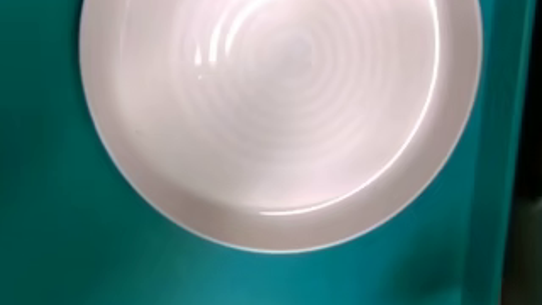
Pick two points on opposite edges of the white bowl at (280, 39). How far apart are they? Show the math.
Real size ~ 19.1 cm
Edges: (80, 48), (480, 48)
Size in the image = 480 - 80 = 400 px
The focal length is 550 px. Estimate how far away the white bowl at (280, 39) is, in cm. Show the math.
Distance = focal length * real size / size in the image = 550 * 19.1 / 400 = 26.3 cm
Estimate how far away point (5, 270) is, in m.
0.256
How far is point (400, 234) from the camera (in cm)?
31.1
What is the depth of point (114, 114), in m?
0.247
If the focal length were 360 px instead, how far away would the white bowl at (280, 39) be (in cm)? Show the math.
Distance = focal length * real size / size in the image = 360 * 19.1 / 400 = 17.2 cm
